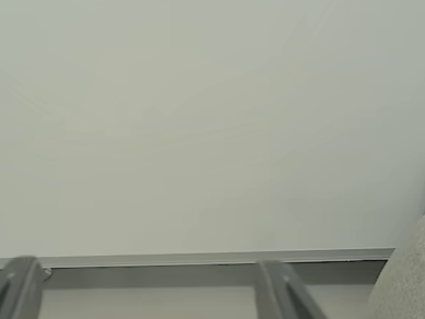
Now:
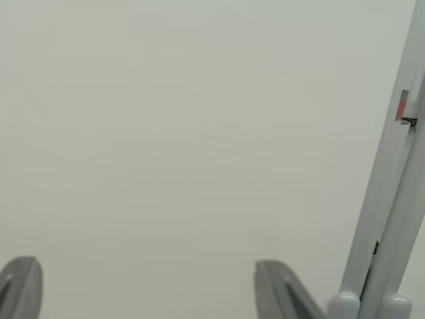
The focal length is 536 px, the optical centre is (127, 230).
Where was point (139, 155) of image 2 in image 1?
[207, 11]
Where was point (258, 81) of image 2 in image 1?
out of view
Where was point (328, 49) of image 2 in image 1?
out of view
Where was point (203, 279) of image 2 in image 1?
[291, 145]
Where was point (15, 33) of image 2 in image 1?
out of view
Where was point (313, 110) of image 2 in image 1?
out of view
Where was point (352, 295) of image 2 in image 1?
out of view
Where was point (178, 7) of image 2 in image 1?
out of view
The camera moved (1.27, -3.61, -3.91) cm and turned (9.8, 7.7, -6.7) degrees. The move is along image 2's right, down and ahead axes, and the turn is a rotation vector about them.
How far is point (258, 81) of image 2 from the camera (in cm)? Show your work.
In image 1: out of view, so can't triangulate
Estimated depth ≈ 61.2 cm
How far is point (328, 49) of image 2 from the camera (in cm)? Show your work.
In image 1: out of view, so can't triangulate
Estimated depth ≈ 59.5 cm
